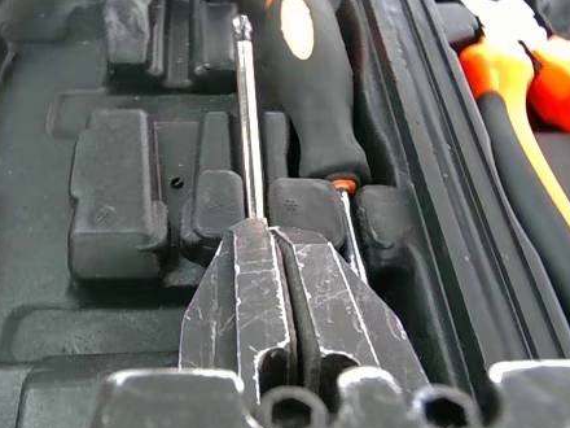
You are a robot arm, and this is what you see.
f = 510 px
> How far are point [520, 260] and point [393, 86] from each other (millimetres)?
58
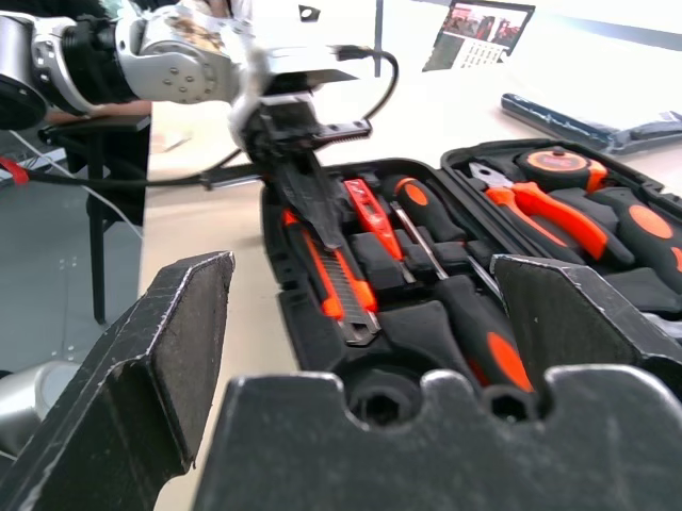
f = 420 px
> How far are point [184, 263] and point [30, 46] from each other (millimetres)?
321
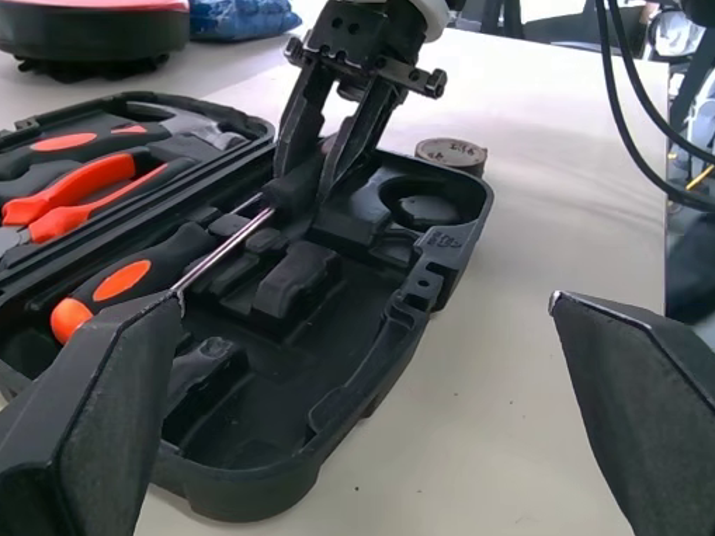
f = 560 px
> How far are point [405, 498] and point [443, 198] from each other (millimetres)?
189
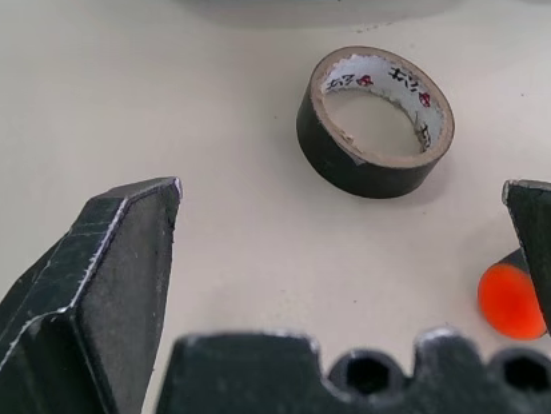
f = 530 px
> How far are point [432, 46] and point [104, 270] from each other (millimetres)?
187
